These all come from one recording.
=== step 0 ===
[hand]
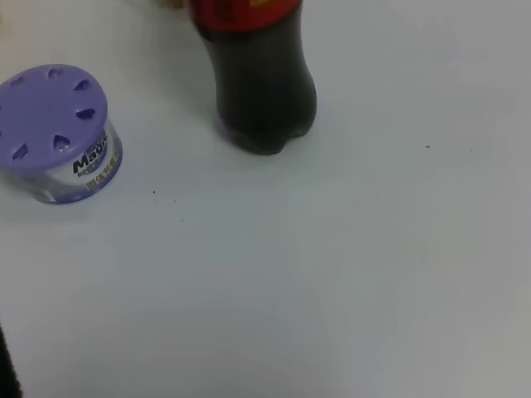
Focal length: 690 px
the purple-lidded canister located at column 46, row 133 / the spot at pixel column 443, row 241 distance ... 10in
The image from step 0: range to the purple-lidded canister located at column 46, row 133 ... 16in
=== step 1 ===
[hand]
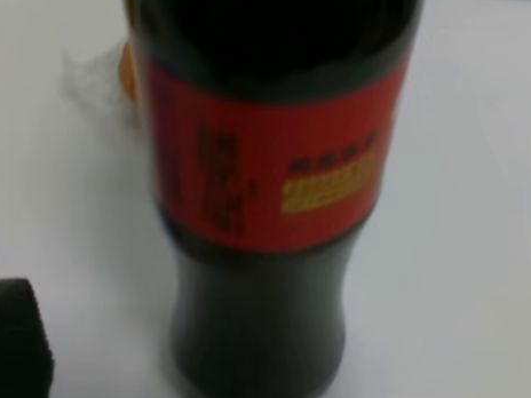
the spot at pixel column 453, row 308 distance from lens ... 12in
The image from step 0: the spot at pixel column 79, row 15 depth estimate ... 22in
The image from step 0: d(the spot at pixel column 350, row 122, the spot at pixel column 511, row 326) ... 7in
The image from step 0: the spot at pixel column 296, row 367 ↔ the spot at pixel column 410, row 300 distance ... 3in
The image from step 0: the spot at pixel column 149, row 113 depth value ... 19in
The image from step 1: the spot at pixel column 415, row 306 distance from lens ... 12in
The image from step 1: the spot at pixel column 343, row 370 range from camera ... 11in
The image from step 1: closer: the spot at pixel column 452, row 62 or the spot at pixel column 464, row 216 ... the spot at pixel column 464, row 216
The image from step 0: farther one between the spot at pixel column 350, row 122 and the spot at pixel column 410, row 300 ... the spot at pixel column 350, row 122
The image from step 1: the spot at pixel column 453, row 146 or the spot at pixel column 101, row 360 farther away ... the spot at pixel column 453, row 146
